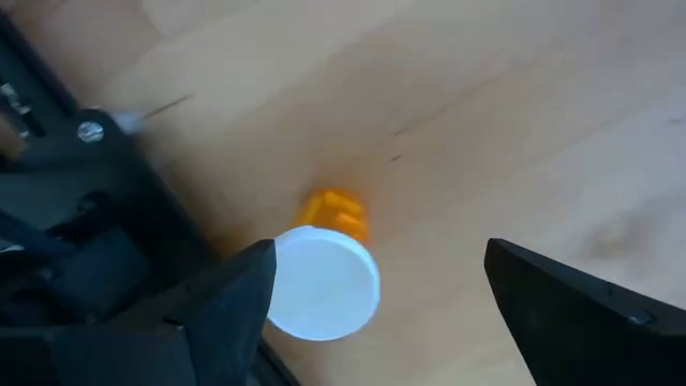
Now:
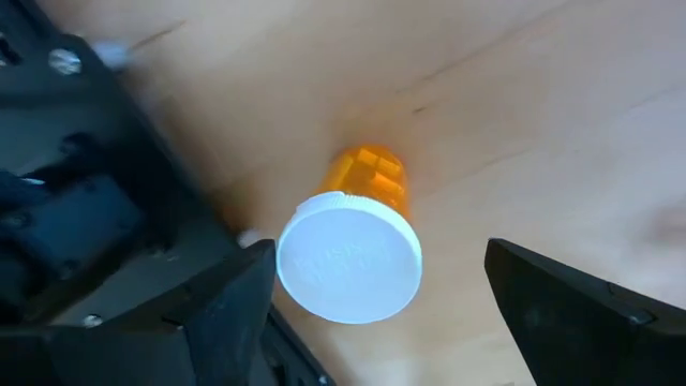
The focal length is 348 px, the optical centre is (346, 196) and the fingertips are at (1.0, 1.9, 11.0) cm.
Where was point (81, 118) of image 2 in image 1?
[99, 180]
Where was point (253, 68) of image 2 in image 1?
[250, 131]
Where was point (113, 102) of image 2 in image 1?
[130, 165]
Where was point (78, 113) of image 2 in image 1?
[96, 175]
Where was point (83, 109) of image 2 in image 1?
[100, 172]
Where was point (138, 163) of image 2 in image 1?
[149, 217]
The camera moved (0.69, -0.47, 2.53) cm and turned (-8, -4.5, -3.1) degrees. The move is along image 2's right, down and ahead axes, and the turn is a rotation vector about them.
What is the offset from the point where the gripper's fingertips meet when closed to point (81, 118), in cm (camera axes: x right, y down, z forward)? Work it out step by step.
Match in image 1: (99, 180)
Lens distortion: small
Corrected for the turn = (99, 180) rotated by (8, 4.5, 3.1) degrees = (136, 120)
Disparity in x = 136 − 81 = 55 px
Pixels from centre = 136 − 346 = -210 px
Depth = (focal length × move right − pixels from centre × move ahead) ÷ disparity = (348 × 0.69 − (-210) × 2.53) ÷ 55 = (240.12 − (-531.3)) ÷ 55 = 771.42 ÷ 55 = 14.0 cm
Right of the camera ≈ -10.8 cm
Down from the camera ≈ -3.2 cm
Offset = (right, down, depth) − fingertips = (-10.8, -3.2, 14.0) − (1.0, 1.9, 11.0) = (-11.8, -5.1, 3.0) cm
Is that point where the fingertips would close? no
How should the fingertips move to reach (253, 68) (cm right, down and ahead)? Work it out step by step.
Match in image 1: (250, 131)
Lens distortion: small
Corrected for the turn = (250, 131) rotated by (8, 4.5, 3.1) degrees = (281, 76)
Disparity in x = 281 − 253 = 28 px
Pixels from centre = 281 − 346 = -65 px
Depth = (focal length × move right − pixels from centre × move ahead) ÷ disparity = (348 × 0.69 − (-65) × 2.53) ÷ 28 = (240.12 − (-164.45)) ÷ 28 = 404.57 ÷ 28 = 14.4 cm
Right of the camera = (x − centre x) × depth ÷ focal length = (253 − 346) × 14.4 ÷ 348 = -3.8 cm
Down from the camera = (y − centre y) × depth ÷ focal length = (68 − 196) × 14.4 ÷ 348 = -5.3 cm
Offset = (right, down, depth) − fingertips = (-3.8, -5.3, 14.4) − (1.0, 1.9, 11.0) = (-4.8, -7.2, 3.4) cm
Is that point where the fingertips would close? no
